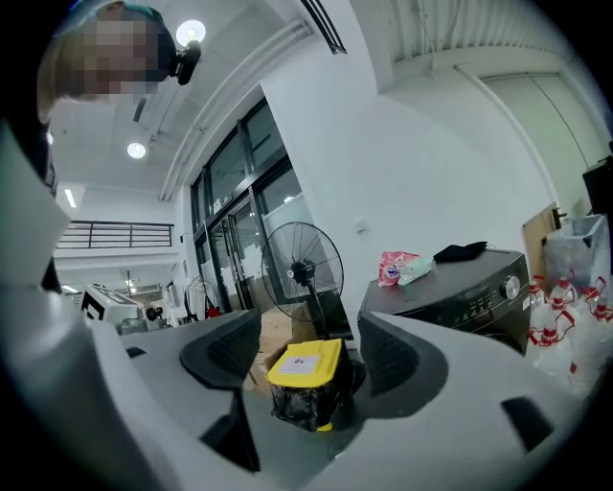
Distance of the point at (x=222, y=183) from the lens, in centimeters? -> Estimated at 270.2 cm.
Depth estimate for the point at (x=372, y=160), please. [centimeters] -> Estimated at 111.1 cm.
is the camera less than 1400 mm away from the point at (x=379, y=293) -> yep
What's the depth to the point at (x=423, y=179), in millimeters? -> Depth: 921 mm.
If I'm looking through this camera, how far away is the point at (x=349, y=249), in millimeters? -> Somewhere near 1235 mm.
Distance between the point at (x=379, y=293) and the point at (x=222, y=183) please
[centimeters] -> Close to 336.1 cm.
